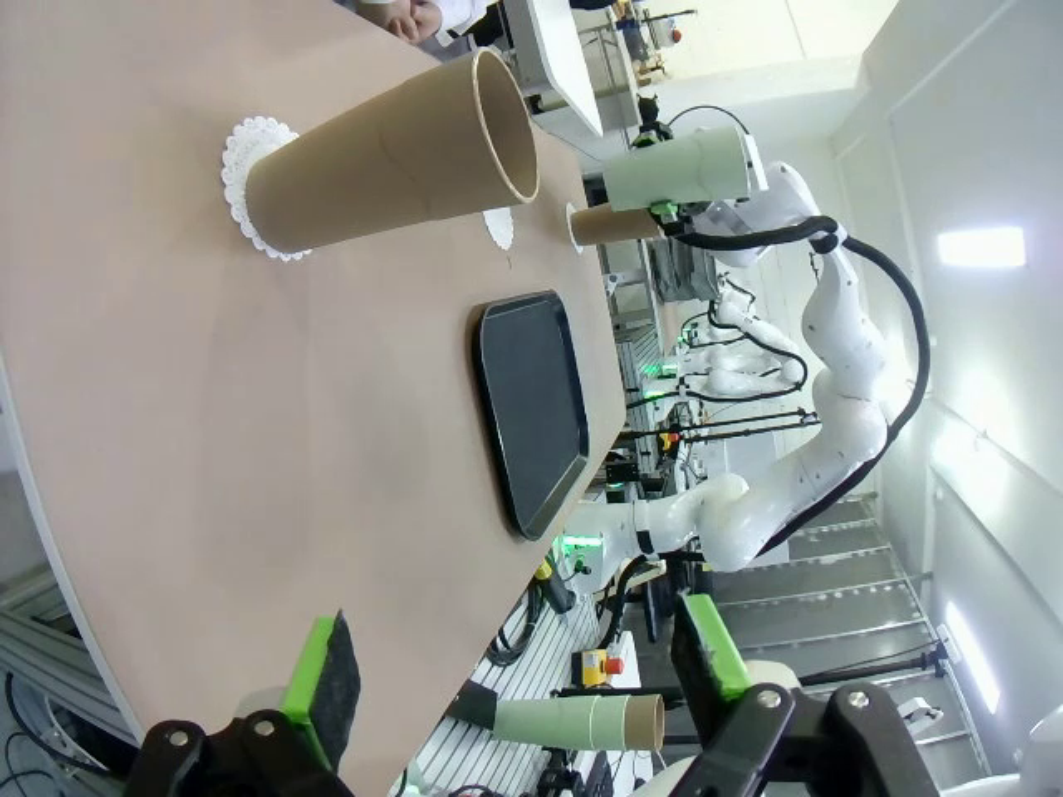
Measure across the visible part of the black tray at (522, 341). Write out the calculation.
Actual size ≈ 26.2 cm
Opposite edges: (512, 300), (555, 513)
Apparent size = √((555 - 512)² + (513 - 300)²) = 217 px
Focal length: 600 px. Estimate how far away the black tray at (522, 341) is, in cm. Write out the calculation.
Depth = focal length × actual size / apparent size = 600 × 26.2 / 217 = 72.4 cm
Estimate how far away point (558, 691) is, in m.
1.08
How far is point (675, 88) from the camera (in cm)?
342.5
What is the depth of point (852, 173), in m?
3.75
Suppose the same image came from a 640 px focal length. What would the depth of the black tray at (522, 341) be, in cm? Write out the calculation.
Depth = focal length × actual size / apparent size = 640 × 26.2 / 217 = 77.3 cm
